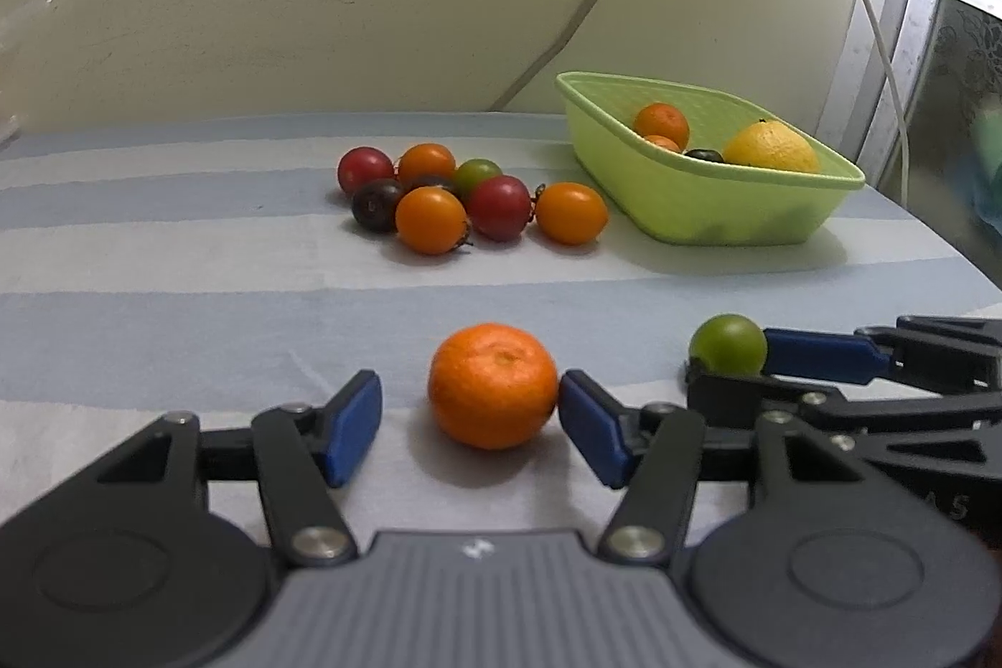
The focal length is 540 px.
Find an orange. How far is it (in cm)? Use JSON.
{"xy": [494, 388], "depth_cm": 13.3}
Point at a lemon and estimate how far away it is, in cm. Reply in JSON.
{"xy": [773, 146], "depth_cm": 27.3}
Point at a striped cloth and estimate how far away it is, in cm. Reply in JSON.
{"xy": [87, 285], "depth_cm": 19.8}
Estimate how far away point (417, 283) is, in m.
0.230
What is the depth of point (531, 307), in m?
0.222
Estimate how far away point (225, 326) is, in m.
0.192
